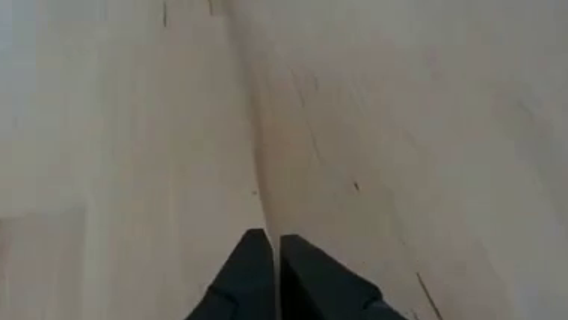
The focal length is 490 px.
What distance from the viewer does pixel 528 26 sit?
0.494 feet

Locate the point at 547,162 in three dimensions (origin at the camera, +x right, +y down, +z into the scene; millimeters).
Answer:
(65, 1, 123)

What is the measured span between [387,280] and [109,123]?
9.1cm

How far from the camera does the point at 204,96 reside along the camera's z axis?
0.147 m

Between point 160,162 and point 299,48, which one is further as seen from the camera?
point 299,48

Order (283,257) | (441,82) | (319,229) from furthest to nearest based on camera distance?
(441,82)
(319,229)
(283,257)

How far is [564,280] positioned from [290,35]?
0.337 feet

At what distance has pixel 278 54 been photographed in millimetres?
154

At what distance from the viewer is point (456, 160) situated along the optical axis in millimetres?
126

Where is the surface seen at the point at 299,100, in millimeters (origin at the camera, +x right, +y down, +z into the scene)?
(4, -17, 142)

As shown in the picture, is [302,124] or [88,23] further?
[88,23]

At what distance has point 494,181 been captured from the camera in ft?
0.398

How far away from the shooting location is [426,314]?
104mm

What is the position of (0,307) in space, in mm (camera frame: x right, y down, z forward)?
(-69, 36, 112)

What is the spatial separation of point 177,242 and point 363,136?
0.057 meters

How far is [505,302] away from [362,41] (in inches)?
3.42

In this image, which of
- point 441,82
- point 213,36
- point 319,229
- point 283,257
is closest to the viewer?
point 283,257

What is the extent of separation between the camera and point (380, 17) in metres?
0.160

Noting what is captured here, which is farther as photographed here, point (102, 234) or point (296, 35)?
point (296, 35)

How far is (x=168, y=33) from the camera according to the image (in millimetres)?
165

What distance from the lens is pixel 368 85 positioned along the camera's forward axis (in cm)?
14.3

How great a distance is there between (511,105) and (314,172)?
57 mm

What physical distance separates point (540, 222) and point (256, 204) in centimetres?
6.7
